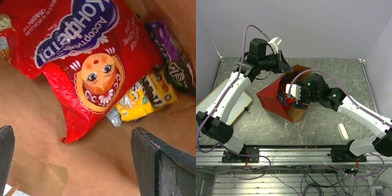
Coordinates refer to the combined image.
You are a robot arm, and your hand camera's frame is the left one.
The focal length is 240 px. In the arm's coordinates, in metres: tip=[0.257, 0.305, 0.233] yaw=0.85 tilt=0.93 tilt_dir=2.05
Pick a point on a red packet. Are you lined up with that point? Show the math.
Red packet: at (71, 37)
Spot straight below the gripper: (22, 110)
Offset right in the image ≈ 0.044 m
Offset up in the image ≈ 0.082 m
Image right, in the arm's axes = (cos(yaw), sin(yaw)) = (cos(0.85), sin(0.85)) = (0.660, 0.751)
Image up, in the arm's axes = (-sin(yaw), cos(yaw)) = (-0.751, 0.660)
Move = offset right × image right + offset up × image up = 0.044 × (0.660, 0.751) + 0.082 × (-0.751, 0.660) = (-0.033, 0.087) m
Goal = tip + move = (0.257, 0.305) + (-0.033, 0.087) = (0.224, 0.392) m
Length of the move = √((-0.033)² + 0.087²) = 0.093 m
Lined up (within 0.02 m)? 0.093 ≥ 0.02, so no
